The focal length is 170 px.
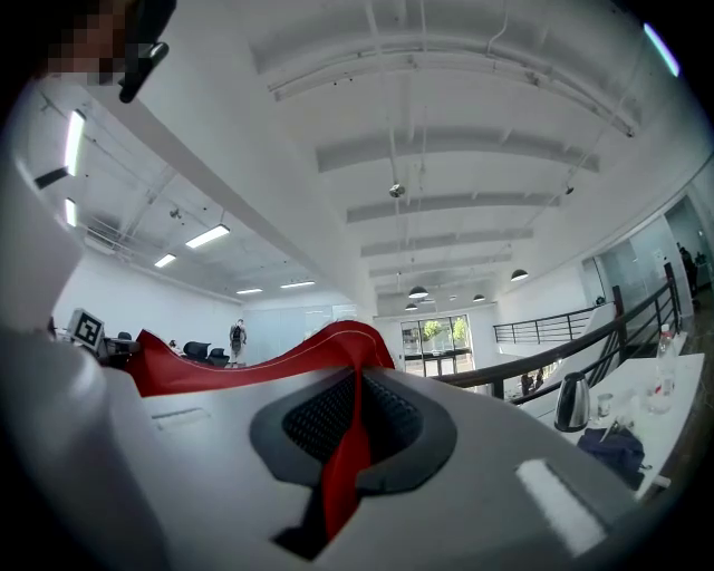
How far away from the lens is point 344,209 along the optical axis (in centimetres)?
338.8

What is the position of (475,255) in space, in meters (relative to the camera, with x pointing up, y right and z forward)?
(0.959, 4.089, 5.153)

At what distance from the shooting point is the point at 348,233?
410.9 cm

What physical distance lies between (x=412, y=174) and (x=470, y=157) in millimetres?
1043

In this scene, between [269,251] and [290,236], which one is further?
[269,251]

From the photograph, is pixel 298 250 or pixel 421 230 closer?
pixel 298 250

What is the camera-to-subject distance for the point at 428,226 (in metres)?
4.021

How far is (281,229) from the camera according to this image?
4.844ft

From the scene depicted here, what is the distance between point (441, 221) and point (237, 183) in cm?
414.2

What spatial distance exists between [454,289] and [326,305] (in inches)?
212.69

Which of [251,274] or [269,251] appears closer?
[269,251]

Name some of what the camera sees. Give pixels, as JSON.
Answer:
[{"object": "cloth", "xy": [347, 447]}]

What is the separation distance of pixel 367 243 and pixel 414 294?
6.335ft

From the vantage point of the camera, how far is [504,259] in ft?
16.090

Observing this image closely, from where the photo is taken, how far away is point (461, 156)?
6.913 feet

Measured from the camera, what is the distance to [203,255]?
4.420m

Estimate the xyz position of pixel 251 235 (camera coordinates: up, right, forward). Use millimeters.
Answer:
(1238, -2772, 3878)

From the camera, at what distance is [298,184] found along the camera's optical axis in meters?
1.809
